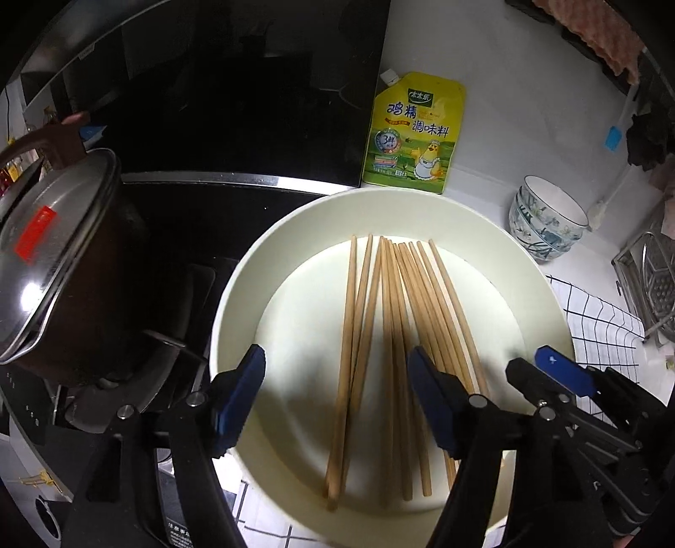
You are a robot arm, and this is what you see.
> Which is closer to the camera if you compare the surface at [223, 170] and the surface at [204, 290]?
The surface at [204, 290], by the look of it.
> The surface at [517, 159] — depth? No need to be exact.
Somewhere near 30 centimetres.
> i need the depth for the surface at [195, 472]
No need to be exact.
The camera is 4 centimetres from the surface at [195, 472].
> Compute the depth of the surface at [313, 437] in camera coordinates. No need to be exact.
That's 16 centimetres.
